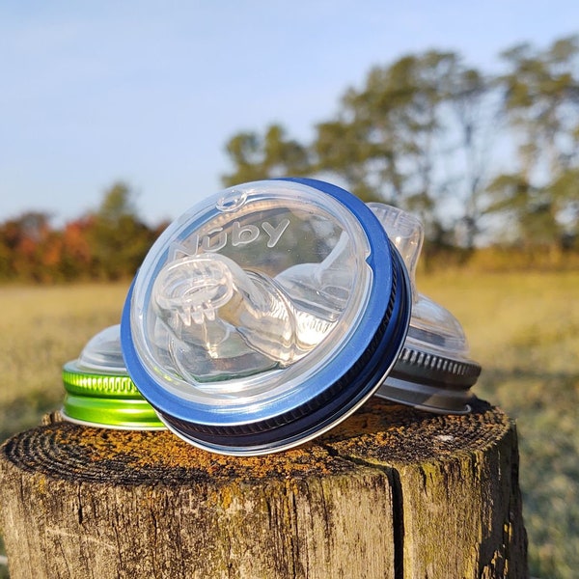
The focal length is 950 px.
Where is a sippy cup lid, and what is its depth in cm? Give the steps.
Position in the image: (265, 315)
Opposite edges: (150, 401), (384, 231)
Size in the image = sqrt((384 - 150)**2 + (401 - 231)**2) = 289 px
True size ~ 7.0 cm
Distance = focal length * true size / size in the image = 950 * 7.0 / 289 = 23.0 cm
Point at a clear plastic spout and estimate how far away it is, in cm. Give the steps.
Position in the image: (248, 311)
Opposite edges: (163, 322), (348, 295)
Size in the image = sqrt((348 - 163)**2 + (322 - 295)**2) = 187 px
True size ~ 4.5 cm
Distance = focal length * true size / size in the image = 950 * 4.5 / 187 = 22.9 cm
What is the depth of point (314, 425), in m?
0.220
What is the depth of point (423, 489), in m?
0.220
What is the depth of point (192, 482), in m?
0.215
